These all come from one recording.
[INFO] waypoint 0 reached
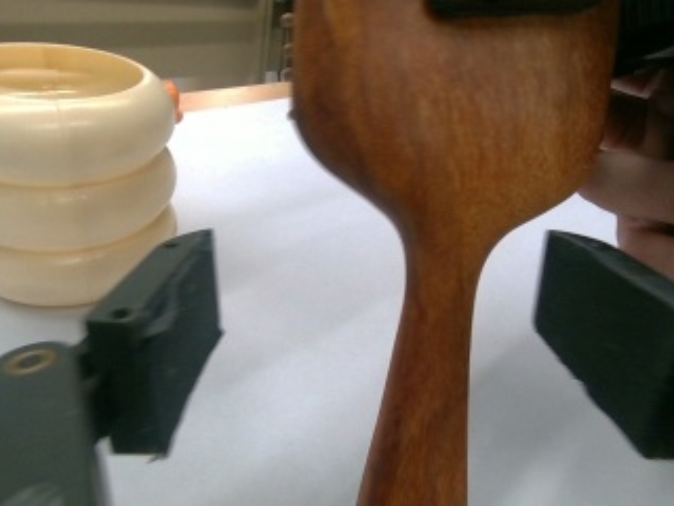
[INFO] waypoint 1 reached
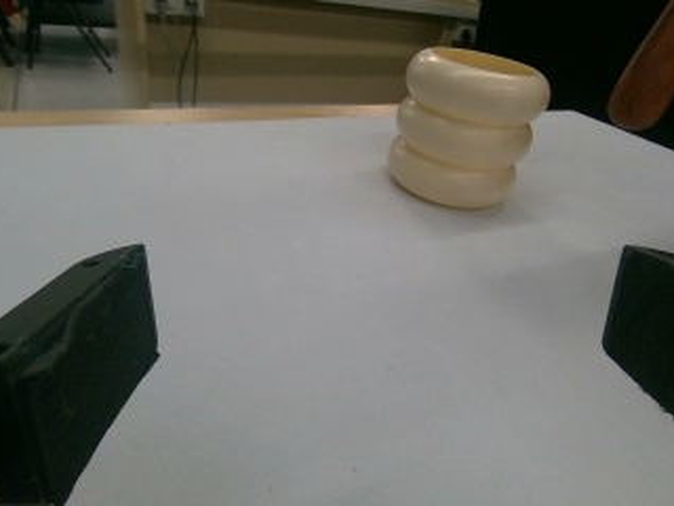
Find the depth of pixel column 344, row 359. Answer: Approx. 209 millimetres
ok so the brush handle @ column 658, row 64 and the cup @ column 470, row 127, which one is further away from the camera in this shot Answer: The cup
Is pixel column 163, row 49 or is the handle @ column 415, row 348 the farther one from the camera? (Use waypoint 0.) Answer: Pixel column 163, row 49
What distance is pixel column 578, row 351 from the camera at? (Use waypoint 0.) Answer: Approx. 87 millimetres
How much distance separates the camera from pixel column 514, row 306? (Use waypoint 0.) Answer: Approx. 285 millimetres
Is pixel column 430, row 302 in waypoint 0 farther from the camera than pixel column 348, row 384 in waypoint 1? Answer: No
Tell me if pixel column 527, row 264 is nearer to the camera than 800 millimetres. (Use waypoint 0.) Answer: Yes
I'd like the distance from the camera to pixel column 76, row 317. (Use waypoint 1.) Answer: Approx. 65 millimetres
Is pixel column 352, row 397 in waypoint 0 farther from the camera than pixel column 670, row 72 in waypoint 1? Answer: No
